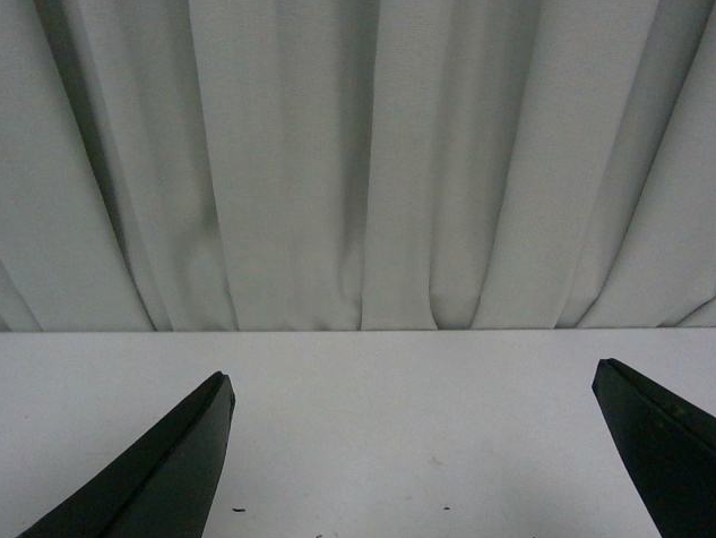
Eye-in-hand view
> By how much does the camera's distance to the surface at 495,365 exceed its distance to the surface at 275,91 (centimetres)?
~12.3 centimetres
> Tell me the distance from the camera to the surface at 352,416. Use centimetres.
~41.3 centimetres
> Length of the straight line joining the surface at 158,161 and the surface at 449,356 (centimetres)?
~34.0 centimetres
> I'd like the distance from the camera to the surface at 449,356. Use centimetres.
~48.0 centimetres
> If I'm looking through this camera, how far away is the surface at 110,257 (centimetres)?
~45.1 centimetres
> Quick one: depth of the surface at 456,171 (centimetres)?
~38.6 centimetres
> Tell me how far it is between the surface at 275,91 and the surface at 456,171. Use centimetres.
~16.2 centimetres
